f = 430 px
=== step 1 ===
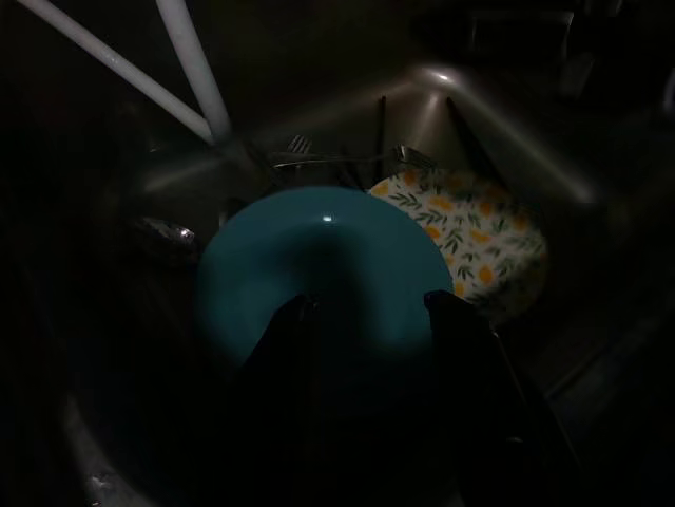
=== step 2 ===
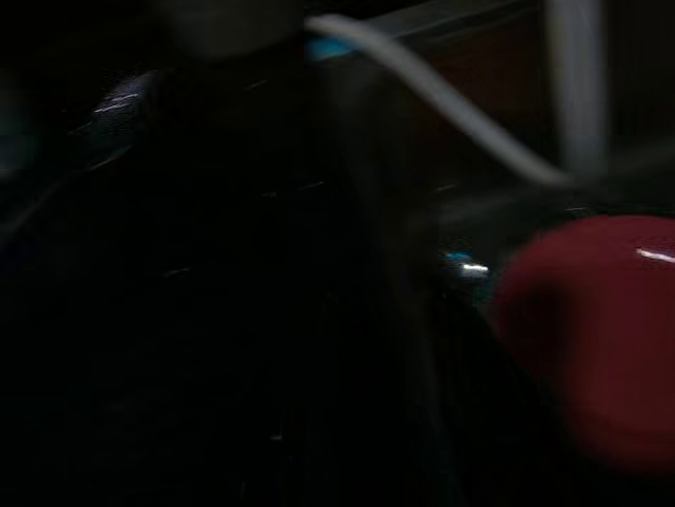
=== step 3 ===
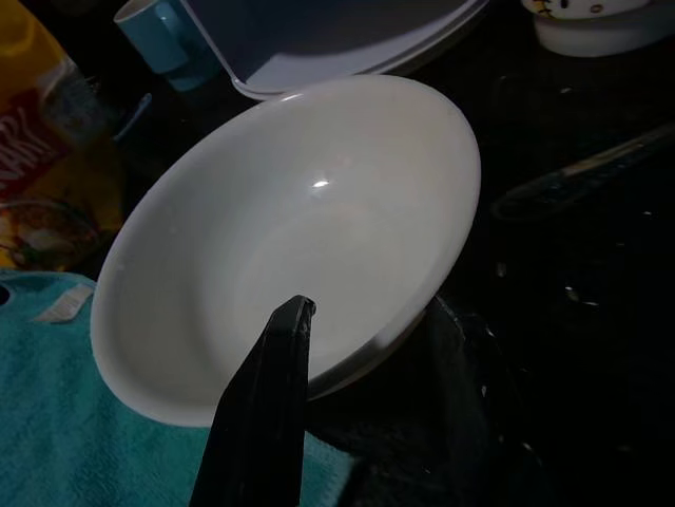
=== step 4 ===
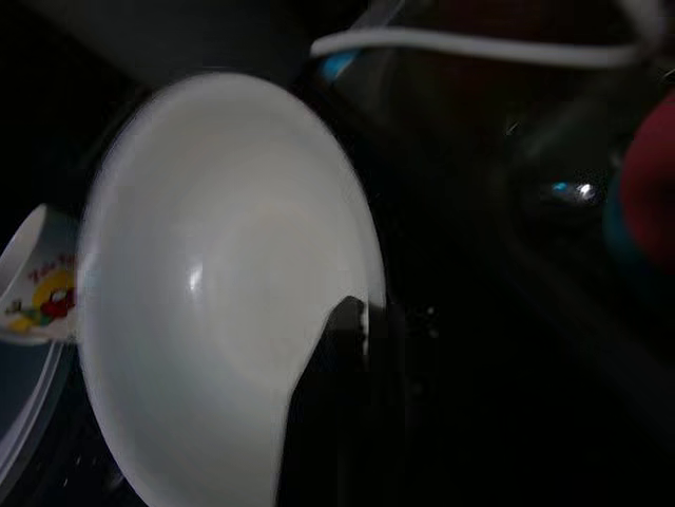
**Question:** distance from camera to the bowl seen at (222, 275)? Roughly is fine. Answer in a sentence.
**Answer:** Measured from the camera, the bowl seen at (222, 275) is 176 mm away.

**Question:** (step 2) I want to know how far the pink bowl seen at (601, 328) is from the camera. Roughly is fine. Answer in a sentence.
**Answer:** Seen from the camera, the pink bowl seen at (601, 328) lies at a depth of 352 mm.

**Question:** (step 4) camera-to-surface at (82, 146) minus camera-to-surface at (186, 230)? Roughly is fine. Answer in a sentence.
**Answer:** Subtracting the depth of the surface at (186, 230) from that of the surface at (82, 146) gives 232 mm.

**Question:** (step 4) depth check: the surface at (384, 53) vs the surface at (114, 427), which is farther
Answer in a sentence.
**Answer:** Looking at the surface at (384, 53) and the surface at (114, 427), the one further back is the surface at (384, 53).

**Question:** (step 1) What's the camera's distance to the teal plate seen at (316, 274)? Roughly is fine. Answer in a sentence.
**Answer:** From where the picture was taken, the teal plate seen at (316, 274) is about 346 mm away.

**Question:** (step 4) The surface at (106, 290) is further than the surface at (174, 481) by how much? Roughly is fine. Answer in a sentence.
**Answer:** Depth-wise, the surface at (106, 290) exceeds the surface at (174, 481) by 35 mm.

